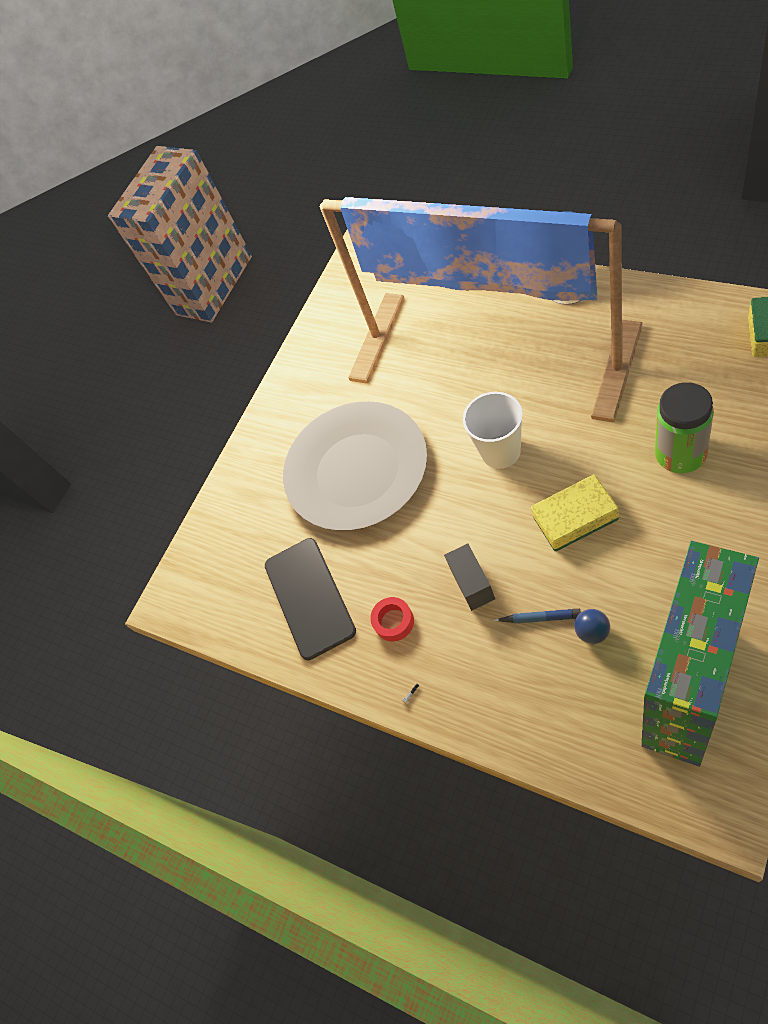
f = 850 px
Question: Tell me how far it is between the plate @ x=354, y=465 and the jar @ x=683, y=427. I need it in inches.
Answer: I'd say 17.0 in.

Question: Less than 30 in from the camera: is that where the spot at x=434, y=253 is? True or false?
Answer: False.

Question: how far between the spot at x=701, y=724 and the sponge @ x=575, y=512
I need it in inches.
Answer: That's roughly 13.2 in.

Question: Does the plate @ x=354, y=465 lie beyond 30 in of the camera? True or false?
Answer: True.

Question: How far is the spot at x=330, y=649 from the spot at x=755, y=4? I need it in inches.
Answer: It comes to 104.2 in.

Question: At what distance from the camera does the jar @ x=683, y=427 appear? I need it in inches.
Answer: 37.5 in, roughly.

Question: Tell me by how much the spot at x=755, y=4 is farther from the camera than the sponge @ x=575, y=512. I need it in inches.
Answer: 63.1 in behind.

